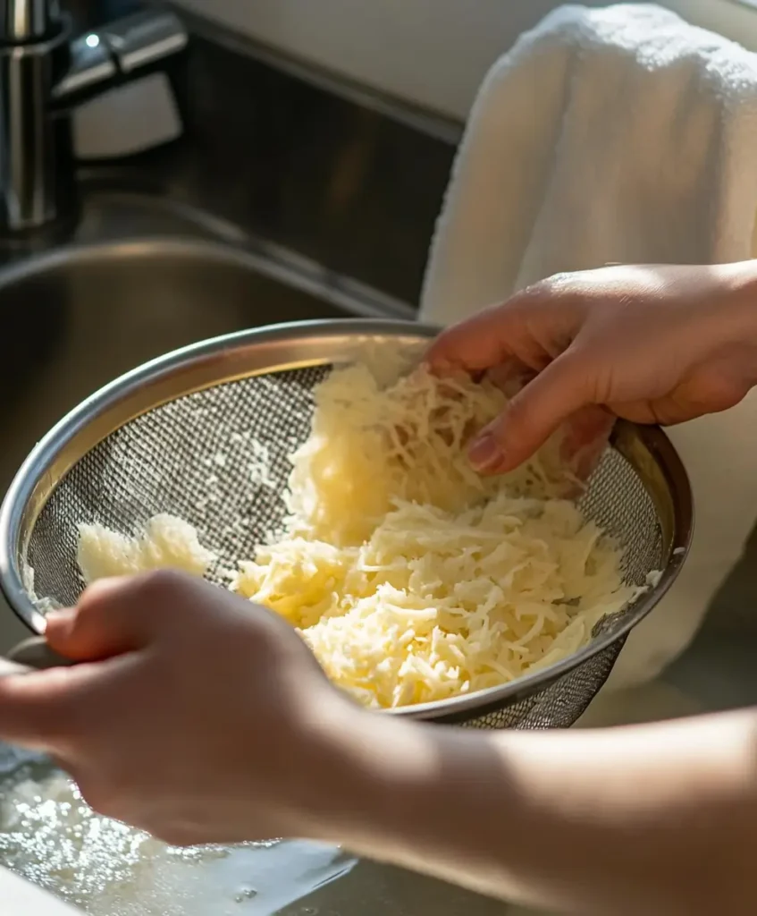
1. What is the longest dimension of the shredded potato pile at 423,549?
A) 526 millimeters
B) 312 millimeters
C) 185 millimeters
C)
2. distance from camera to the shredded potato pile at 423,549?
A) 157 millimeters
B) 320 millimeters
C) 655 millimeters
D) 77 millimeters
C)
